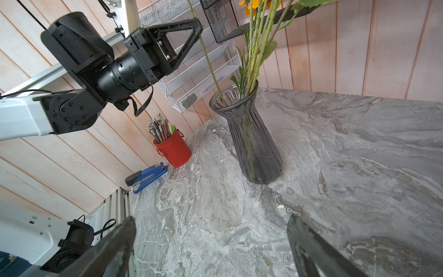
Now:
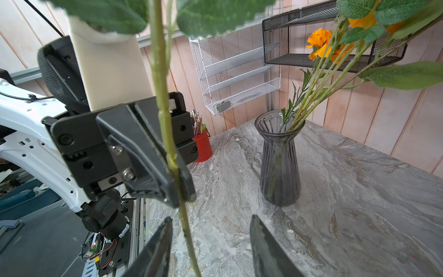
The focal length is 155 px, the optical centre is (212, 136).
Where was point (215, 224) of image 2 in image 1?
[204, 226]
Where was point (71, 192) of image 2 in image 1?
[24, 248]
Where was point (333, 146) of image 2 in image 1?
[306, 105]
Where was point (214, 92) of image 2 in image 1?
[178, 90]
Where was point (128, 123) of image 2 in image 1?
moved
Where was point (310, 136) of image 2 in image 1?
[283, 103]
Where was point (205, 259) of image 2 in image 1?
[198, 269]
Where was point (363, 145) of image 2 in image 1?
[334, 94]
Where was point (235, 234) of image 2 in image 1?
[225, 231]
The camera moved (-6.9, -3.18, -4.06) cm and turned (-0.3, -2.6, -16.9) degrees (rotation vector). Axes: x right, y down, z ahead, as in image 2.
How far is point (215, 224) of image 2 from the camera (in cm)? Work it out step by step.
Match in image 1: (204, 226)
Lens distortion: small, but non-square pixels can throw off triangulation
Depth ≈ 41.0 cm
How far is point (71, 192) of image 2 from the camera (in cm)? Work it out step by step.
Match in image 1: (24, 248)
Lens distortion: small, but non-square pixels can throw off triangulation
Depth ≈ 36.1 cm
